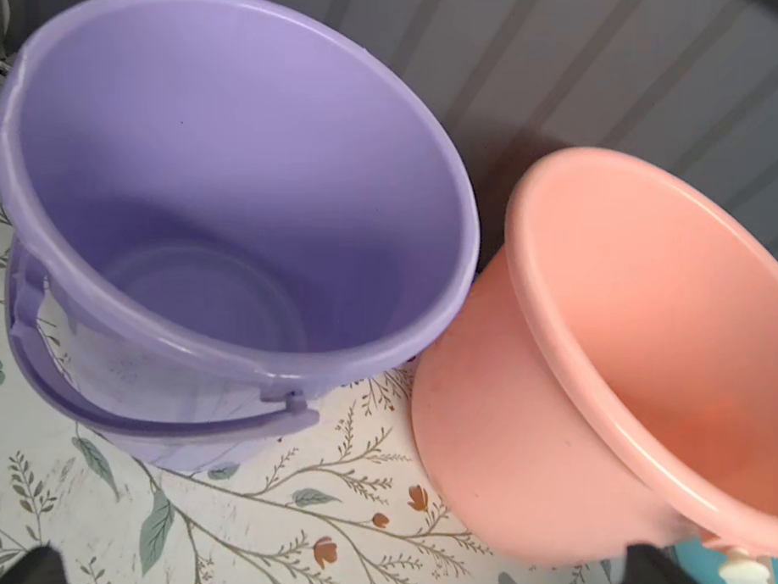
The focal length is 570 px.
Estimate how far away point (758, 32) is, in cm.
36.0
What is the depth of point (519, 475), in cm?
29.8
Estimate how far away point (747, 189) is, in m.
0.44
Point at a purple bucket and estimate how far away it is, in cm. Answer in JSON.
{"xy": [240, 202], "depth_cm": 38.4}
